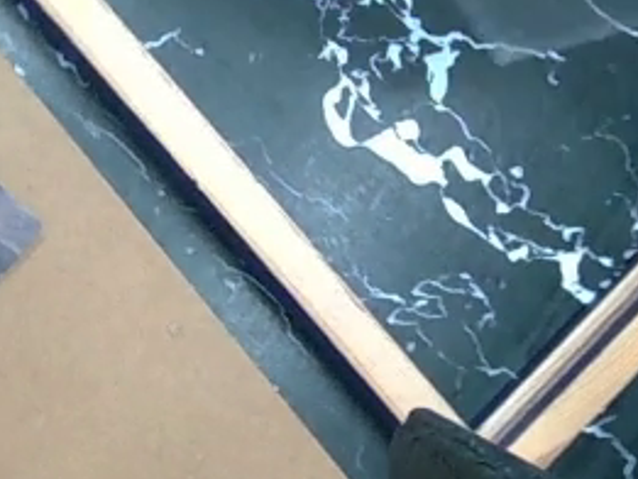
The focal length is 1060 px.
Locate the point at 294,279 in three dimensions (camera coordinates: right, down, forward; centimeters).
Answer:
(-0.9, 1.3, 34.7)

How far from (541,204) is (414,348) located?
69 mm

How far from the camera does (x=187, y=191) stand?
34.1 cm

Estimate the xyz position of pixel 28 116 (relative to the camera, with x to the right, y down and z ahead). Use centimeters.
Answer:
(-9.0, -3.8, 31.9)

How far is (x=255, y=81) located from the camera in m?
0.354

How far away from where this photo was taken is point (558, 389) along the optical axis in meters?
0.376

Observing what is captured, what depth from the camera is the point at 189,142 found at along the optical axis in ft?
1.107

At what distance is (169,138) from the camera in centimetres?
33.5

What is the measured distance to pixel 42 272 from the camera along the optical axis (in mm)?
320

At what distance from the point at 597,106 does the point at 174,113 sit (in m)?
0.156

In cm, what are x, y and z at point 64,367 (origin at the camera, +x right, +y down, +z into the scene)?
(-8.0, 4.0, 32.2)

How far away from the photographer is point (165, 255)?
336mm

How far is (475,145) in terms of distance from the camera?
384mm

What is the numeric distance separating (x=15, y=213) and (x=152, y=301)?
0.052m

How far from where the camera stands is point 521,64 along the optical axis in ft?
1.284
